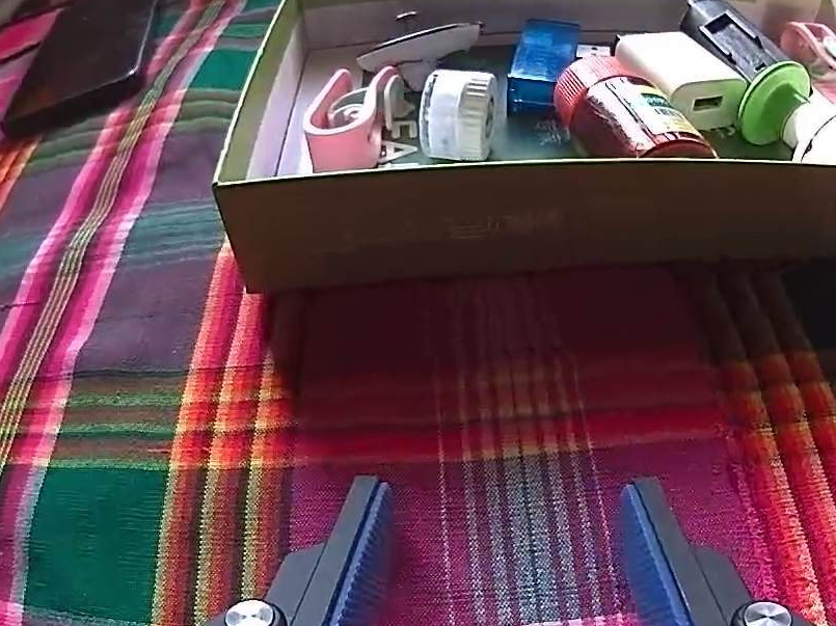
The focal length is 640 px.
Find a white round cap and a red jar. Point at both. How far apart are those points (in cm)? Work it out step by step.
White round cap: pixel (458, 112), depth ≈ 17.3 cm
Red jar: pixel (624, 112), depth ≈ 17.2 cm
Offset in the image plane ≈ 4.7 cm
Depth offset = 17.3 − 17.2 = 0.1 cm
Straight-line distance = √(offset in the image plane² + depth offset²) = √(4.7² + 0.1²) = 4.7 cm
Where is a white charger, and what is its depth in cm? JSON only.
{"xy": [685, 71], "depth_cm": 20.0}
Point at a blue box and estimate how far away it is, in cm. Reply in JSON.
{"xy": [542, 62], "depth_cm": 20.6}
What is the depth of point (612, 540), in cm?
12.5
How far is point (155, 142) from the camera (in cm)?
20.6
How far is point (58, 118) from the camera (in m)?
0.224
